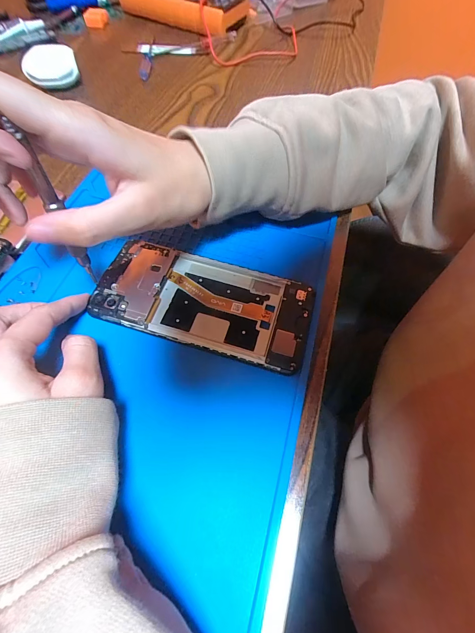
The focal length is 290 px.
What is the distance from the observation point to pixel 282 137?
0.201 meters

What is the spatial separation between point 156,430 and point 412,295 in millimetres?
511

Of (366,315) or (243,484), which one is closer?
(243,484)

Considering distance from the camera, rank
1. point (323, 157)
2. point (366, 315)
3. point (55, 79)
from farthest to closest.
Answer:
1. point (366, 315)
2. point (55, 79)
3. point (323, 157)

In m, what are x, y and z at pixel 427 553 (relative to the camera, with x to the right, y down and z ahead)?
(0.141, 0.176, 0.217)

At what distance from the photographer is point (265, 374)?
18.9cm

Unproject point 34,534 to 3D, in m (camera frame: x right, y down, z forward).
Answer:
(-0.073, 0.078, 0.105)

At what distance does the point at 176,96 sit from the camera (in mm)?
346

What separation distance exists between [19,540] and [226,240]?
0.210m

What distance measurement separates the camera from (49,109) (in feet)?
0.402

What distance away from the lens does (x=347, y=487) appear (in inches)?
11.99

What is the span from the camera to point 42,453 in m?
0.120

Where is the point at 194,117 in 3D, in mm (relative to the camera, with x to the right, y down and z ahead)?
(-49, -225, 331)

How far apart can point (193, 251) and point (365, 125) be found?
16.4 cm

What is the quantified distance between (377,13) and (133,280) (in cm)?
64.5

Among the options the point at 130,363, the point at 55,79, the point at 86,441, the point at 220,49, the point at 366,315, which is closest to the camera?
the point at 86,441

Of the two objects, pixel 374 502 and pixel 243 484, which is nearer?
pixel 243 484

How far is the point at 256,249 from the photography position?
240 millimetres

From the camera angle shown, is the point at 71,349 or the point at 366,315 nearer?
the point at 71,349

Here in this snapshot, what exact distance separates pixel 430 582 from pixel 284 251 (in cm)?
25.7

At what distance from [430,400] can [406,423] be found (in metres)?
0.034

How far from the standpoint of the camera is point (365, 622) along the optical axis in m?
0.197

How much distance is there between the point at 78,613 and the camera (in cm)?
9.0
